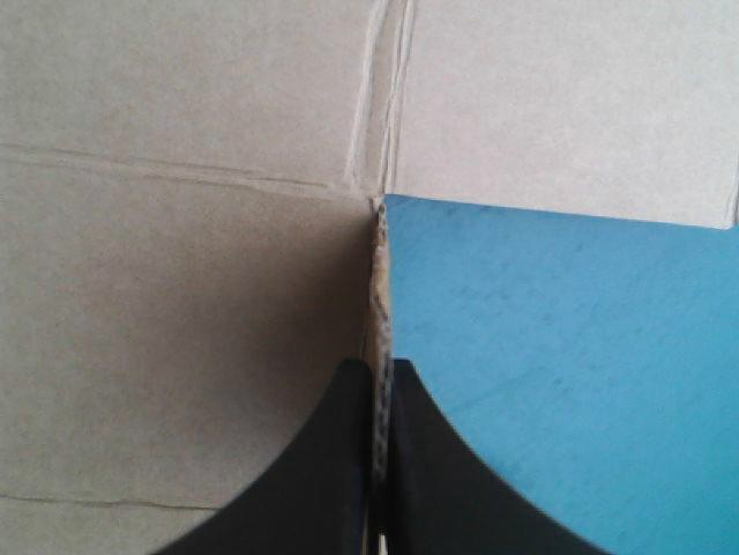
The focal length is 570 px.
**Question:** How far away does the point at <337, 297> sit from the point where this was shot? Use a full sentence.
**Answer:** The point at <337, 297> is at a depth of 201 millimetres.

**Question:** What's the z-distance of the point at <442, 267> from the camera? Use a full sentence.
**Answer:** The photo places the point at <442, 267> at a depth of 208 millimetres.

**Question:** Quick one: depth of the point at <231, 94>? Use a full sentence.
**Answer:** Measured from the camera, the point at <231, 94> is 183 millimetres away.

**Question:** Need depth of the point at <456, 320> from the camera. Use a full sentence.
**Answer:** Looking through the camera, the point at <456, 320> is about 213 millimetres away.

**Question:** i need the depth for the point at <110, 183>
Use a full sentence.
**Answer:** Looking through the camera, the point at <110, 183> is about 180 millimetres away.

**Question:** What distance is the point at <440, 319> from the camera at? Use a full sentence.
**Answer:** As far as I can tell, the point at <440, 319> is 212 millimetres from the camera.

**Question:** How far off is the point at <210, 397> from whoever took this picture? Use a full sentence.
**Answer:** The depth of the point at <210, 397> is 199 millimetres.

